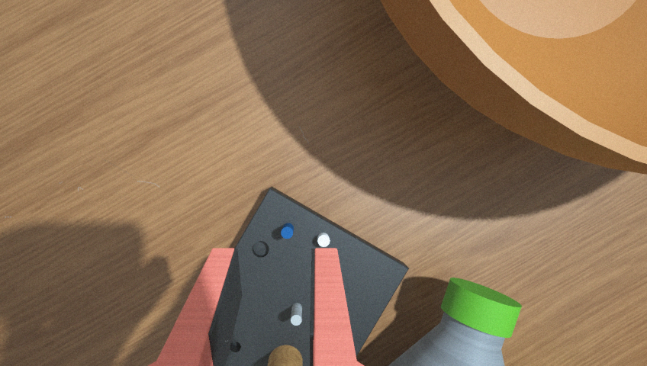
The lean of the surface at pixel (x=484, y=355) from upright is 61°.
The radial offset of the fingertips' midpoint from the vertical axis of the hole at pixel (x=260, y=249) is 20 millimetres.
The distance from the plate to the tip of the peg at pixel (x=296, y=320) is 15 millimetres.
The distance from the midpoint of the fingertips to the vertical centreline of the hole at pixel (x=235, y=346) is 67 millimetres.
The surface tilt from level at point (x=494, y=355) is 39°.
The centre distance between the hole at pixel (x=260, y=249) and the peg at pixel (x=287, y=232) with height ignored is 16 millimetres.
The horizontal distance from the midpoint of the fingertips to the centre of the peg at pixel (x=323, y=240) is 18 millimetres.
